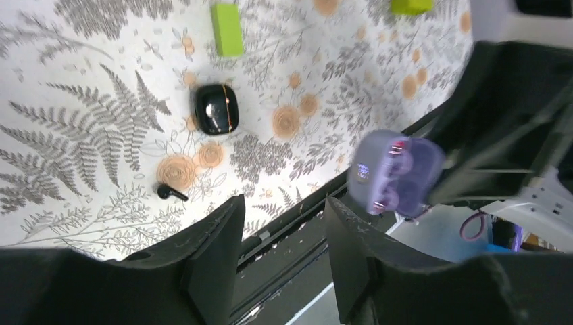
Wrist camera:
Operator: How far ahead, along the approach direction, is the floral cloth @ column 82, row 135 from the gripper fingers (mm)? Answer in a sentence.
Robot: In the pointing direction, the distance still to close between the jaws and the floral cloth @ column 82, row 135 is 101 millimeters.
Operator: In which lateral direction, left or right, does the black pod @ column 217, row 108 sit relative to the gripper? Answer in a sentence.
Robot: Aligning the TCP with the black pod @ column 217, row 108 requires a shift to the left.
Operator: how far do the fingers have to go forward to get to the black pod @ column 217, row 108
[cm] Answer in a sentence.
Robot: Along where the gripper points, the separation between its tips and the black pod @ column 217, row 108 is 15.1 centimeters.
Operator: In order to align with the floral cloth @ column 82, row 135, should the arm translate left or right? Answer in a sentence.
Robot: Relative to my fingers, the floral cloth @ column 82, row 135 is on my left.
